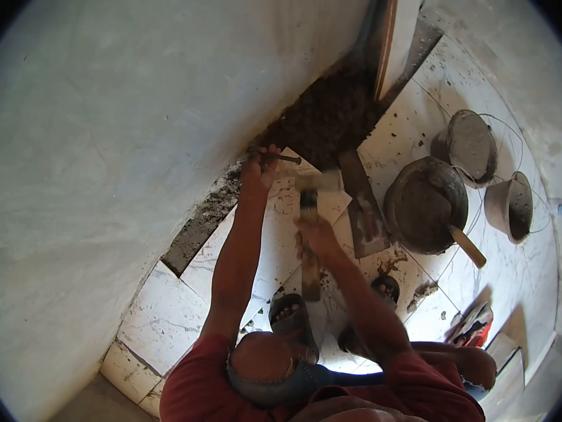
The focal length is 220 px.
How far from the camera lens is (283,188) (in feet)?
1.87

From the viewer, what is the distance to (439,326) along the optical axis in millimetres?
570

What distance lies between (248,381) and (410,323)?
64.5 centimetres

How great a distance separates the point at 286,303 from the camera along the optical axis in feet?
1.88

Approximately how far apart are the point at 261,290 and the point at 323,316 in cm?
20.6

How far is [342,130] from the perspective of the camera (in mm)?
547

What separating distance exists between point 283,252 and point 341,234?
0.533ft

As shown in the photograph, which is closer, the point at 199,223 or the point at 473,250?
the point at 473,250

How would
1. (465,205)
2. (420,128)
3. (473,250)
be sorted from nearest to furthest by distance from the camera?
(473,250), (465,205), (420,128)

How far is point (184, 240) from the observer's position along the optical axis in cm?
60.0

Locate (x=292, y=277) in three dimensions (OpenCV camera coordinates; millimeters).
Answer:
(33, 185, 581)

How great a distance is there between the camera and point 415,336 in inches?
22.69

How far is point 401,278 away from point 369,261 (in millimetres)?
134

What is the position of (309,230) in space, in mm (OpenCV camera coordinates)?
(57, 38, 421)

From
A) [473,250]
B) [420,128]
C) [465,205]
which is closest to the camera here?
[473,250]

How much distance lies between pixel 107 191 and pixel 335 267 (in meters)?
0.38

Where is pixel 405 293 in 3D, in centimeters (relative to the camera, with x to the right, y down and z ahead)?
(39.9, 25.8, 57.1)

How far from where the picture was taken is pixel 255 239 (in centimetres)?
43.1

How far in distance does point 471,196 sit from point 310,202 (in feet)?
2.10

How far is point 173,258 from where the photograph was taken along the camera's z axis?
1.989 feet

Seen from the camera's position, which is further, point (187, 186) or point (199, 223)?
point (199, 223)

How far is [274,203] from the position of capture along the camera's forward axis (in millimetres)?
572

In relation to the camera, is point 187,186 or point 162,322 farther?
point 162,322
